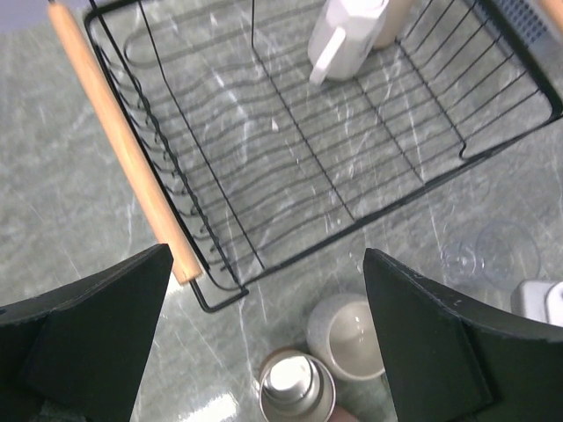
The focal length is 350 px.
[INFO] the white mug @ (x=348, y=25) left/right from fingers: Right by 8.2 cm
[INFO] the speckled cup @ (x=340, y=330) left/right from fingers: Right by 7.2 cm
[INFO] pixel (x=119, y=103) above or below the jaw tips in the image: Above
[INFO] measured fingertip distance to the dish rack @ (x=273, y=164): 33.9 cm
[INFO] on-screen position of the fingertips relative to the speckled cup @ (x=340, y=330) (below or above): Above
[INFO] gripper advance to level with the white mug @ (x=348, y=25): 34.5 cm
